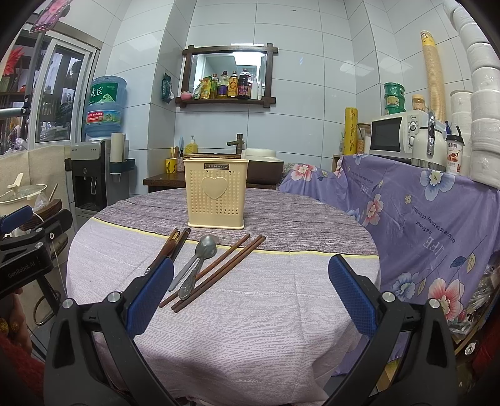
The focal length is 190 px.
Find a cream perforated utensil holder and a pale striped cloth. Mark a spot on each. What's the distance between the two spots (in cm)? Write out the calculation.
Cream perforated utensil holder: at (216, 195), depth: about 42.2 cm
Pale striped cloth: at (250, 312), depth: about 20.2 cm
Offset across the image: about 16.5 cm
Depth offset = 42.2 - 20.2 = 22.0 cm
Straight-line distance = sqrt(offset across the image^2 + depth offset^2) = sqrt(16.5^2 + 22.0^2) = 27.5 cm
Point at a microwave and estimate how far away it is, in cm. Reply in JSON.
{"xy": [394, 134], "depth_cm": 76.1}
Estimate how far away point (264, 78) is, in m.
1.29
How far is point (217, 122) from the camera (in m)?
1.41
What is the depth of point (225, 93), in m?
1.26
